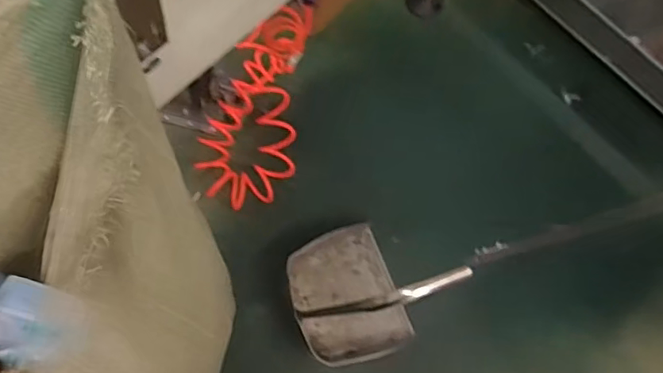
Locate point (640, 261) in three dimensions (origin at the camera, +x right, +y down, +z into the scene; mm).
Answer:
(705, 179, 1422)

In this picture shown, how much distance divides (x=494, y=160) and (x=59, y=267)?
1.403m

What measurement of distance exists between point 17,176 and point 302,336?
846 mm

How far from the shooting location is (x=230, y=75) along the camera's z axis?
1.333 metres

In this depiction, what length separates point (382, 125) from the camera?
1.804 metres

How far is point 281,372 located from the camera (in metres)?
1.234

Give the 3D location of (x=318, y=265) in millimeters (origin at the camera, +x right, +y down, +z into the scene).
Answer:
(-34, 187, 1306)

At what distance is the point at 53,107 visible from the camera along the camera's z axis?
1.525 feet

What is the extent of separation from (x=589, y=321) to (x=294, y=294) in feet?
2.360

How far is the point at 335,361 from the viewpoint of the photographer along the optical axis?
1.259 metres

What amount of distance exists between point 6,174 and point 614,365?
4.664 ft

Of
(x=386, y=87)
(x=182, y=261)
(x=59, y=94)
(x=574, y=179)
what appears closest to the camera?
(x=59, y=94)

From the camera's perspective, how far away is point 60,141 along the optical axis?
1.588 ft

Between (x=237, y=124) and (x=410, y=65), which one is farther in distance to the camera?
(x=410, y=65)

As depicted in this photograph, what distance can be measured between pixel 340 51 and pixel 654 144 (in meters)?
0.836

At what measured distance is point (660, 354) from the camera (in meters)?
1.429

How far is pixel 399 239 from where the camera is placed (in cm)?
180.6

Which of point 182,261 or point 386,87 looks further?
point 386,87

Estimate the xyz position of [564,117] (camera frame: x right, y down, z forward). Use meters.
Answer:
(0.589, -0.177, 1.563)

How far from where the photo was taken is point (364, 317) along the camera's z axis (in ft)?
4.202

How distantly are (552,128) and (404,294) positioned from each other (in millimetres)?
1023

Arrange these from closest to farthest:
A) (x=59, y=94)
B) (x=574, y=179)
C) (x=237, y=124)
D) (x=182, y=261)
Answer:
(x=59, y=94) < (x=182, y=261) < (x=237, y=124) < (x=574, y=179)

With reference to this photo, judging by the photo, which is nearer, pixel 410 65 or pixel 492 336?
pixel 492 336
